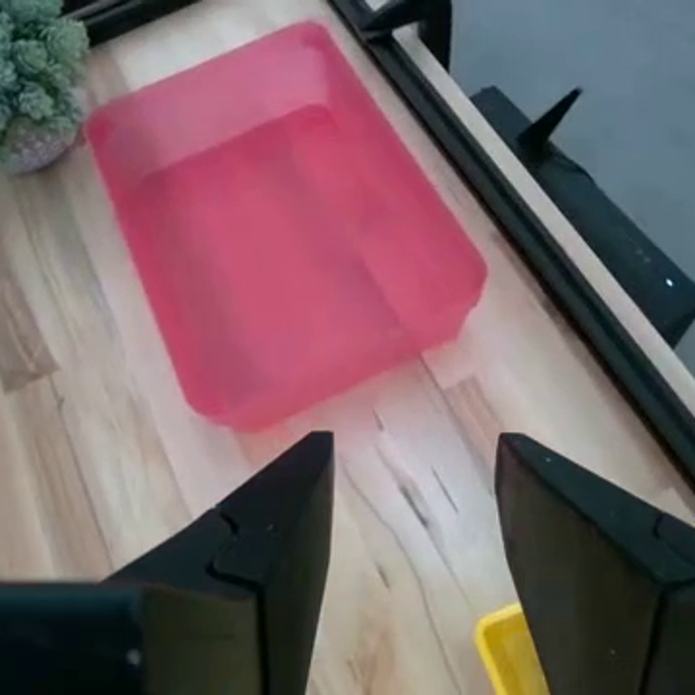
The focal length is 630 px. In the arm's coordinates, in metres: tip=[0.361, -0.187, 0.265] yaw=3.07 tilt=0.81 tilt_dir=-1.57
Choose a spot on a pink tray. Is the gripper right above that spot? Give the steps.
Pink tray: at (311, 269)
Spot straight below the gripper: (415, 594)
Gap right in the picture ≈ -0.067 m
Gap up in the picture ≈ 0.217 m
Picture right, in the arm's axes = (cos(yaw), sin(yaw)) = (cos(3.07), sin(3.07)) = (-0.997, 0.072)
Picture up, in the arm's axes = (-sin(yaw), cos(yaw)) = (-0.072, -0.997)
Move = gap right × picture right + gap up × picture up = -0.067 × (-0.997, 0.072) + 0.217 × (-0.072, -0.997) = (0.051, -0.221) m
Goal = tip + move = (0.361, -0.187) + (0.051, -0.221) = (0.412, -0.408) m
Length of the move = √(0.051² + (-0.221)²) = 0.227 m
Lined up (within 0.02 m)? 0.227 ≥ 0.02, so no
